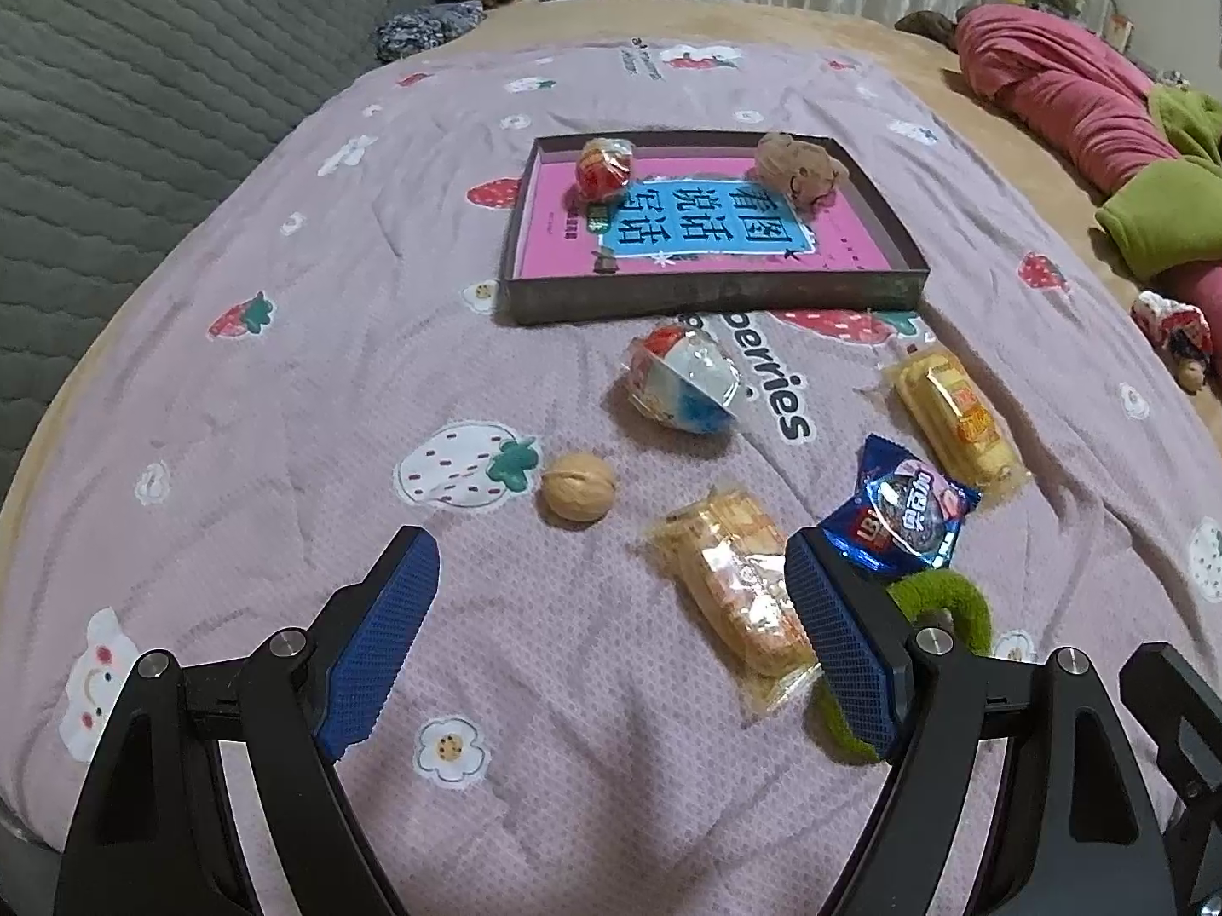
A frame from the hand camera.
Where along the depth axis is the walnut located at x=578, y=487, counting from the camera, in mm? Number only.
241
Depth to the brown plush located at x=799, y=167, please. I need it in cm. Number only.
40.2
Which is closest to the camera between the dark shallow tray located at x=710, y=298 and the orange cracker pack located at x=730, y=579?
orange cracker pack
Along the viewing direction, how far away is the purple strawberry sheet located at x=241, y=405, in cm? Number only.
29.3
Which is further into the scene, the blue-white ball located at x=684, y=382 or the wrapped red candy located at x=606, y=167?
wrapped red candy
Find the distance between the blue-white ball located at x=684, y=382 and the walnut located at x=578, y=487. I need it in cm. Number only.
7.1
